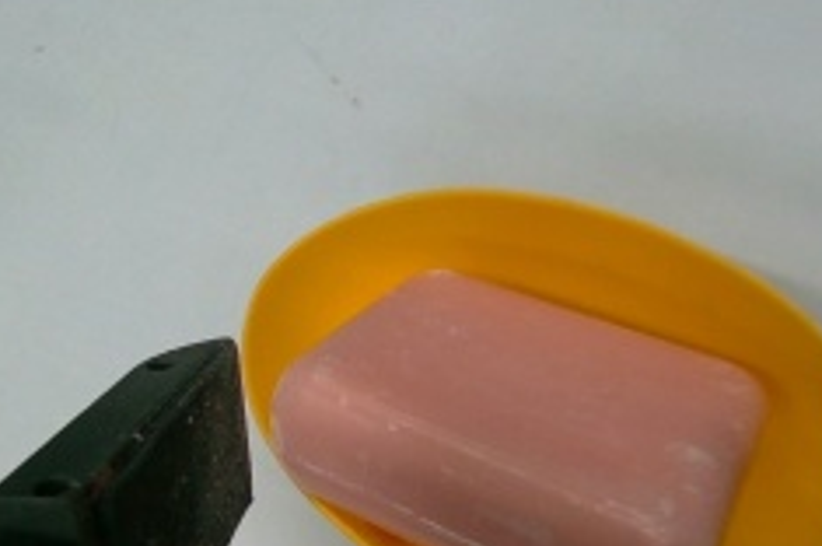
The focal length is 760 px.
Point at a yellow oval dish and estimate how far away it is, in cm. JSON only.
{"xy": [578, 257], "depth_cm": 15.5}
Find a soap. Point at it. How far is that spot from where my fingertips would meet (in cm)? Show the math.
Where the fingertips would meet: pixel (541, 397), depth: about 11.2 cm
Soap: pixel (529, 435), depth: about 12.0 cm
Forward = object depth - fingertip depth = 12.0 - 11.2 = 0.8 cm
Right of the fingertips: about -0.1 cm
Down from the fingertips: about 0.7 cm
Total distance = sqrt(forward^2 + right^2 + down^2) = sqrt(0.8^2 + (-0.1)^2 + 0.7^2) = 1.1 cm
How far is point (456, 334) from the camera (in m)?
0.142
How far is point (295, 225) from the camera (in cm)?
24.0
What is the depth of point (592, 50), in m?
0.228
